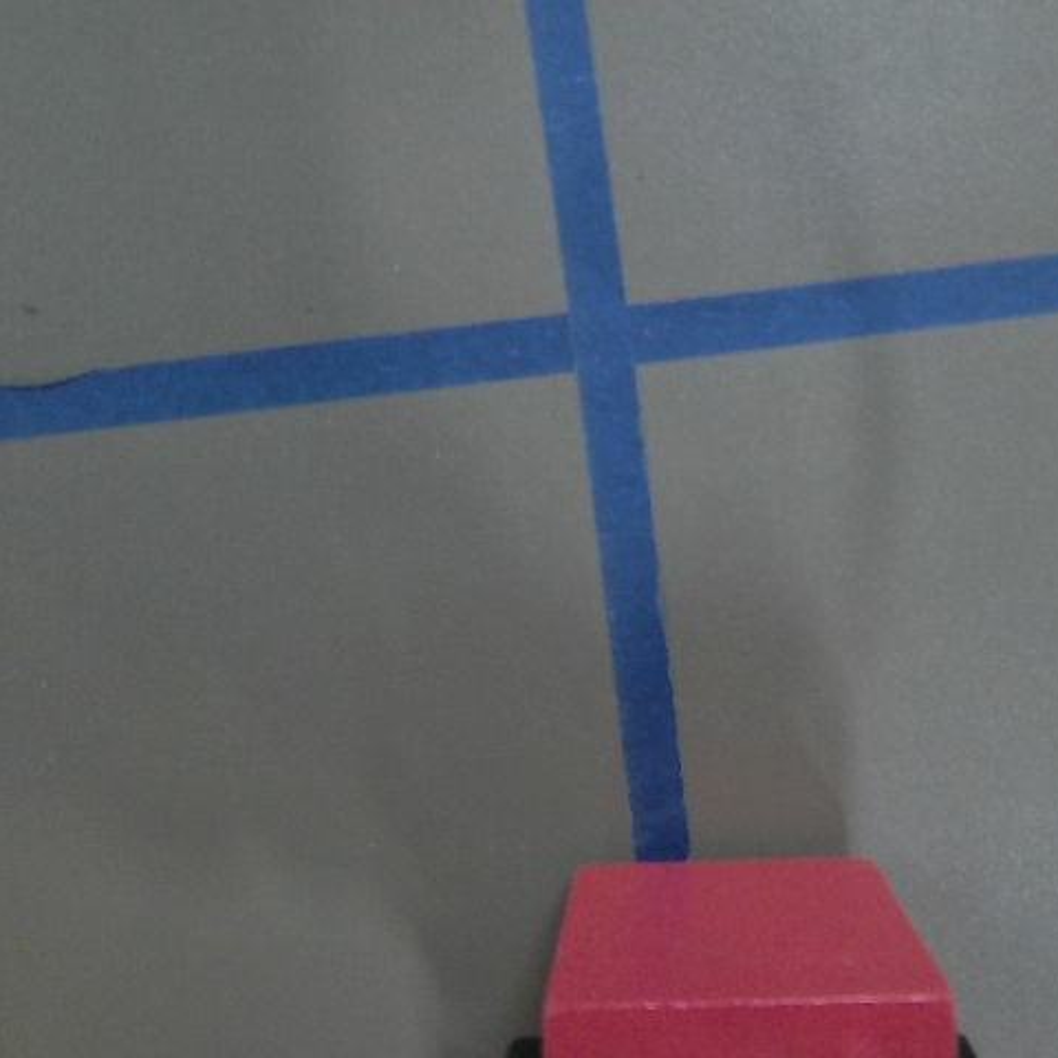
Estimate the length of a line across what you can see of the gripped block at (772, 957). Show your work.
Actual span ≈ 5.1 cm
Endpoints: (554, 957), (933, 957)
Span in pixels = 933 - 554 = 379 px
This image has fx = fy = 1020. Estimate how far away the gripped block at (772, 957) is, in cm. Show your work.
Depth = focal length × actual span / span in pixels = 1020 × 5.1 / 379 = 13.7 cm
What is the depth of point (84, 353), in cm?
17.4
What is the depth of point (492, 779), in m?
0.180
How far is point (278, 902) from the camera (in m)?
0.181
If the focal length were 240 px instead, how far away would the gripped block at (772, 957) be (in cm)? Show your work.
Depth = focal length × actual span / span in pixels = 240 × 5.1 / 379 = 3.2 cm
